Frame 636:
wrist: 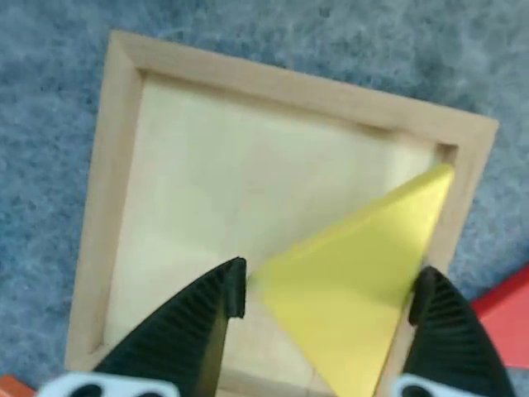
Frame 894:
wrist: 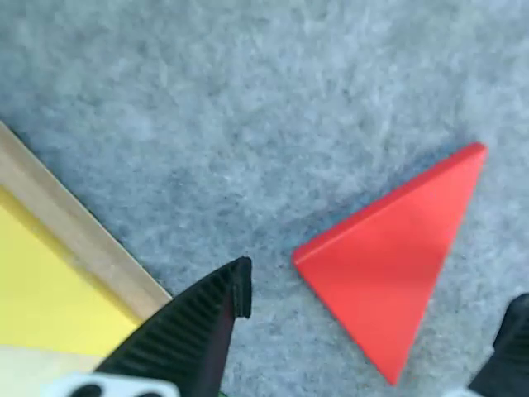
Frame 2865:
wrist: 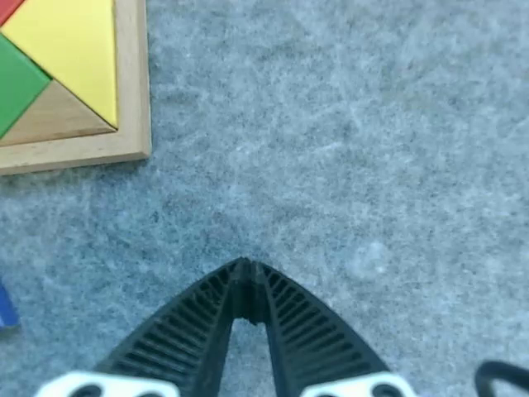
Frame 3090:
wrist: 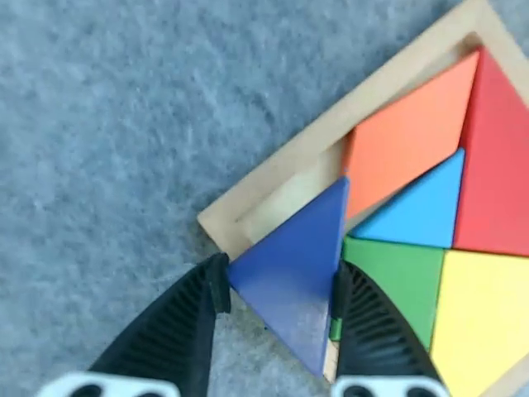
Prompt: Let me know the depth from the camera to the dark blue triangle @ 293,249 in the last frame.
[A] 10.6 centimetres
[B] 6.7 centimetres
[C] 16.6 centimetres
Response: [A]

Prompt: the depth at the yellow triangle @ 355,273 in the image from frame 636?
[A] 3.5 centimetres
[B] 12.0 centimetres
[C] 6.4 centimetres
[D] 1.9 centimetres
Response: [B]

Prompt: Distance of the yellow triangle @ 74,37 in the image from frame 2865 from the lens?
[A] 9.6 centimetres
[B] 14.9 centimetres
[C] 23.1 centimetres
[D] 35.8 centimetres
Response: [B]

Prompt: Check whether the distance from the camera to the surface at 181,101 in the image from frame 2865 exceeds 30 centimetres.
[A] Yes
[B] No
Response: [B]

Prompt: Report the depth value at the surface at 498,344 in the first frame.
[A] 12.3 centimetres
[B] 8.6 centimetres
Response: [A]

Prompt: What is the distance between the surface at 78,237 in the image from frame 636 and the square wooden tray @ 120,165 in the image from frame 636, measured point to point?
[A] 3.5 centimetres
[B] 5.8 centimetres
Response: [A]

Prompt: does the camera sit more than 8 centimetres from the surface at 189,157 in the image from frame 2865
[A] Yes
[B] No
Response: [A]

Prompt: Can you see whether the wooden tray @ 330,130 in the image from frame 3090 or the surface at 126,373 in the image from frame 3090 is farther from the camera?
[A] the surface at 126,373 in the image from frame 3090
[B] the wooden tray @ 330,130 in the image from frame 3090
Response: [B]

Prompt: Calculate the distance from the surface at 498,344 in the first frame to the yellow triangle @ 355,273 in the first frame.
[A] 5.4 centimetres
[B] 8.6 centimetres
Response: [A]

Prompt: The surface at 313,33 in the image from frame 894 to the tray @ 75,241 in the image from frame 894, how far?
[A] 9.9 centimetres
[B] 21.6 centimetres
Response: [A]

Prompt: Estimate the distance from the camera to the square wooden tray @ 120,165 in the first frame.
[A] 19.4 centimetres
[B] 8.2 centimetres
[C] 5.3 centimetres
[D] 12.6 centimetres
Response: [D]

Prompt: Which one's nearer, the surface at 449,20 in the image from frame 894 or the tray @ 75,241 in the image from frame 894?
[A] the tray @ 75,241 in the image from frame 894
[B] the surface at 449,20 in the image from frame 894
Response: [B]

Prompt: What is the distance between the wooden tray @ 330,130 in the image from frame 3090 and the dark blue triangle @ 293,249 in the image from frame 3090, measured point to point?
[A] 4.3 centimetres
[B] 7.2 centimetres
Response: [A]

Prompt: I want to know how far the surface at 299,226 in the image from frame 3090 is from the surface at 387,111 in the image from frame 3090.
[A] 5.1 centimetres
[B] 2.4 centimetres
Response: [A]

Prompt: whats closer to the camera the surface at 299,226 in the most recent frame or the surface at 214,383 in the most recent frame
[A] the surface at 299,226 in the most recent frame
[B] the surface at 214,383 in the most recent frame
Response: [A]

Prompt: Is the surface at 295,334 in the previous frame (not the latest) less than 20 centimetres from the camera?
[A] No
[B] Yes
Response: [B]

